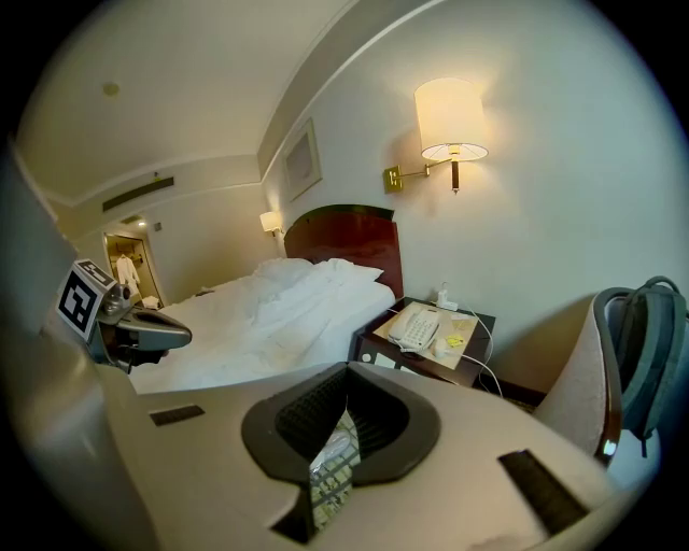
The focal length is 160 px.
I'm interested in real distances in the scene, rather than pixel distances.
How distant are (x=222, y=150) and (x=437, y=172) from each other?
3.369 metres

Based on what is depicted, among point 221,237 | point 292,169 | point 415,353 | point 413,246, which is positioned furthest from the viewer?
point 221,237

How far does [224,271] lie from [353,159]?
271.3 centimetres

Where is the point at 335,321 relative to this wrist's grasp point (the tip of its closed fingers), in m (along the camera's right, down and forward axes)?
(-0.043, 0.135, 0.613)

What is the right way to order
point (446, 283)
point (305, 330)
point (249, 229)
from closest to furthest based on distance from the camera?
point (305, 330) < point (446, 283) < point (249, 229)

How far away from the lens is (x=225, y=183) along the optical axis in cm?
221.2

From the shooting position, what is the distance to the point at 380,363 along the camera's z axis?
60.4 centimetres

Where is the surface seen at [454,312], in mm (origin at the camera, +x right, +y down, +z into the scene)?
(523, 159, 690)

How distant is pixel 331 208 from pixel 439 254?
0.904 metres

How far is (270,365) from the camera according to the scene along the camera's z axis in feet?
1.619

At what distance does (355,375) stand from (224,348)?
0.663 m

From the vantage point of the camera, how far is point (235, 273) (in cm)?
255.1

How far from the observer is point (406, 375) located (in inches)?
3.25

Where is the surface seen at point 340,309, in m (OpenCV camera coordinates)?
(-0.027, 0.144, 0.774)

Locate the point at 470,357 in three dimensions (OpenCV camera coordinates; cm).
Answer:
(41.8, 26.3, 43.5)

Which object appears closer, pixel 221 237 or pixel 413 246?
pixel 413 246

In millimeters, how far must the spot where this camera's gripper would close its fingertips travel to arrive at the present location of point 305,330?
544

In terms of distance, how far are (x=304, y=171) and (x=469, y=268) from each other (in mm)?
1601

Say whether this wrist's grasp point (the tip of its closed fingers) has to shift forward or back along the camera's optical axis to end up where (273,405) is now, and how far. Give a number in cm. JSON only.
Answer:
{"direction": "back", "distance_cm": 5.7}

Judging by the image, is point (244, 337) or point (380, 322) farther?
point (380, 322)

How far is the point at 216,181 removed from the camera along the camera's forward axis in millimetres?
2112

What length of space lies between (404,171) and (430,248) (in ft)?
1.370

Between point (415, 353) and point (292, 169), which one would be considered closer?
point (415, 353)

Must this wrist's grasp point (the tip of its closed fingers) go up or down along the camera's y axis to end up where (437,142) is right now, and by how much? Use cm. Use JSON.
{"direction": "up", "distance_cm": 48.6}

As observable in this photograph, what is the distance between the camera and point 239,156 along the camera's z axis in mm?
2246

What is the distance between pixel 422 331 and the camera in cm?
56.5

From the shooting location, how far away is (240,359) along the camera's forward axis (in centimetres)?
47.7
